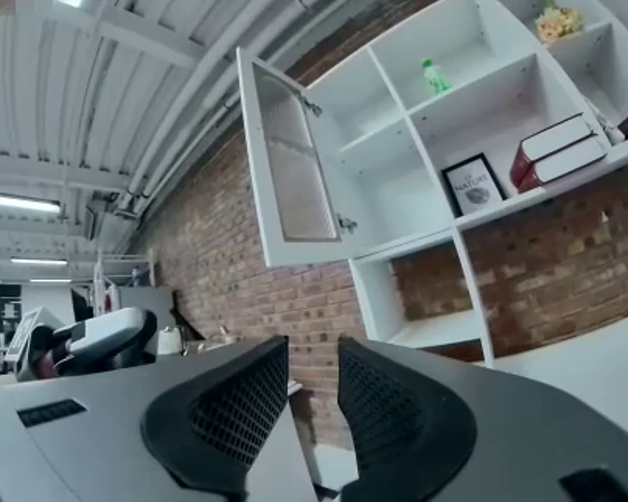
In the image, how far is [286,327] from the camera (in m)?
1.248

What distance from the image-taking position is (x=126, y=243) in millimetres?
3466

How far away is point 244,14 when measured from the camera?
0.804 m

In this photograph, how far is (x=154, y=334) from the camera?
0.184 m

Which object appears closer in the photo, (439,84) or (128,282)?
(439,84)

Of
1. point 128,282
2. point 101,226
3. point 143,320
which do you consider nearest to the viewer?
point 143,320

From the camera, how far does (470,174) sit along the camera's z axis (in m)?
0.632

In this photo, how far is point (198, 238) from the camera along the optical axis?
186.5 centimetres

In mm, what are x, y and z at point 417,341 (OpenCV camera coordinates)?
(265, 239, 571)

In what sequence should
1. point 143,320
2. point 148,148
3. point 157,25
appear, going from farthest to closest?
1. point 148,148
2. point 157,25
3. point 143,320

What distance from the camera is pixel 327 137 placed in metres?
0.756

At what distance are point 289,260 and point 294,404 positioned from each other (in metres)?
1.144

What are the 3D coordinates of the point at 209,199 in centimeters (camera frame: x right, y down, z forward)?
(-84.6, -39.8, 175.8)

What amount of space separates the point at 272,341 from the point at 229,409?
37 mm

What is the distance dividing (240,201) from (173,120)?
0.798 m

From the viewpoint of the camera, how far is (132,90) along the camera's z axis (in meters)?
1.318

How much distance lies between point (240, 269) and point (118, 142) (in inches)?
74.71

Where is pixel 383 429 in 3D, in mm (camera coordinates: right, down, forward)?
(25, 66, 75)

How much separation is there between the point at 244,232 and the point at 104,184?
212.5 cm

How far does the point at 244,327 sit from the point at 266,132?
1.282 meters

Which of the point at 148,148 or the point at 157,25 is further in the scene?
the point at 148,148

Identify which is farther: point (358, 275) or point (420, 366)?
point (358, 275)

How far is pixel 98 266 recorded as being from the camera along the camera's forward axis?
1993 millimetres
